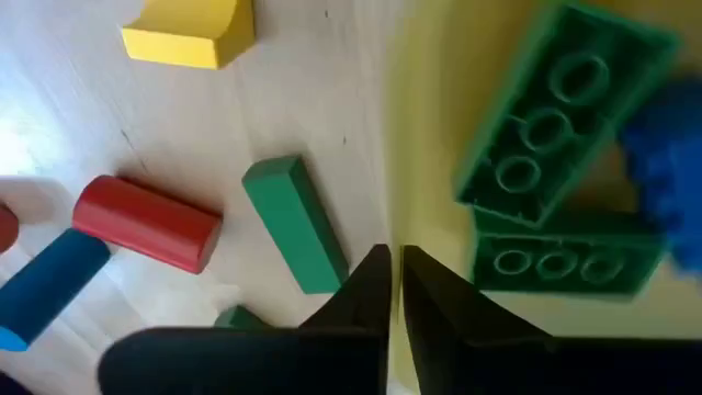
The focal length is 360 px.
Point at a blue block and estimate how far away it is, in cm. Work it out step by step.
Pixel: (42, 289)
Opposite edges: (23, 268), (64, 307)
Apparent span = sqrt((64 - 23)^2 + (307 - 268)^2) = 57 px
Physical span: about 2.9 cm
Depth = focal length * physical span / apparent span = 360 * 2.9 / 57 = 18.3 cm
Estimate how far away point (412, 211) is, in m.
0.159
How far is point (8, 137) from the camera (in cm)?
17.1
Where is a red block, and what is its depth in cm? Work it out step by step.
Pixel: (127, 215)
Opposite edges: (136, 250), (157, 194)
Apparent span = sqrt((157 - 136)^2 + (250 - 194)^2) = 60 px
Physical span: about 2.8 cm
Depth = focal length * physical span / apparent span = 360 * 2.8 / 60 = 16.8 cm
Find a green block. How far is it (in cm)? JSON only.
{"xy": [279, 185], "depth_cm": 14.5}
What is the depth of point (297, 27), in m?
0.121
